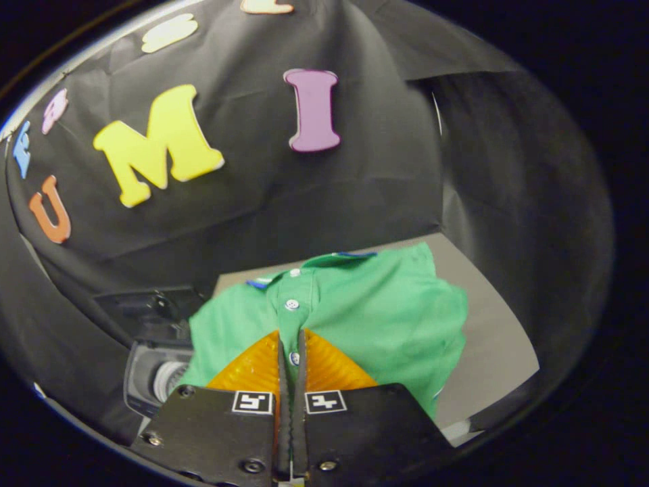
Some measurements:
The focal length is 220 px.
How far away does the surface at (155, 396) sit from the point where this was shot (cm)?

33.8 centimetres

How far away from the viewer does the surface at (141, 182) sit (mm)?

458 millimetres

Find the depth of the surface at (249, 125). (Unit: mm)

477 millimetres

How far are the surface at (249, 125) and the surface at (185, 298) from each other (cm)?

50.0 centimetres

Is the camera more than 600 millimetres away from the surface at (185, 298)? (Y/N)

N

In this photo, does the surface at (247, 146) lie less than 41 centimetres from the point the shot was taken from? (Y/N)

N

